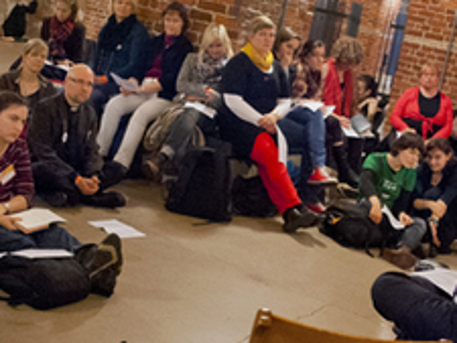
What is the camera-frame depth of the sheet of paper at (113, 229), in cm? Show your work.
Opposite edges: (94, 220), (144, 237)
Actual span across the line of sight ≈ 35.0 cm
Span in pixels = √((144 − 94)² + (237 − 220)²) = 53 px
Focal length ≈ 770 px
Depth = focal length × actual span / span in pixels = 770 × 35.0 / 53 = 508.5 cm
